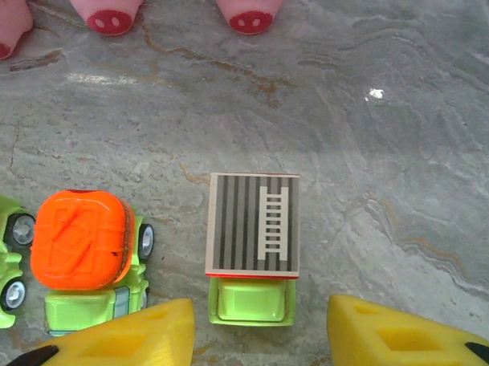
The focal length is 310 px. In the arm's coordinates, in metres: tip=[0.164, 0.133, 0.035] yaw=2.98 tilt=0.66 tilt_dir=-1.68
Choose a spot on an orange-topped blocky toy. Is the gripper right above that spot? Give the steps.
Orange-topped blocky toy: pixel (84, 234)
Where the gripper would land: (261, 311)
Offset right in the picture ≈ -0.048 m
Offset up in the picture ≈ 0.024 m
Picture right, in the arm's axes = (cos(yaw), sin(yaw)) = (cos(2.98), sin(2.98)) = (-0.987, 0.161)
Picture up, in the arm's axes = (-sin(yaw), cos(yaw)) = (-0.161, -0.987)
Move = offset right × picture right + offset up × picture up = -0.048 × (-0.987, 0.161) + 0.024 × (-0.161, -0.987) = (0.044, -0.031) m
New position = tip + move = (0.164, 0.133) + (0.044, -0.031) = (0.208, 0.102) m
Length of the move = √(0.044² + (-0.031)²) = 0.054 m
Lined up (within 0.02 m)? 0.054 ≥ 0.02, so no
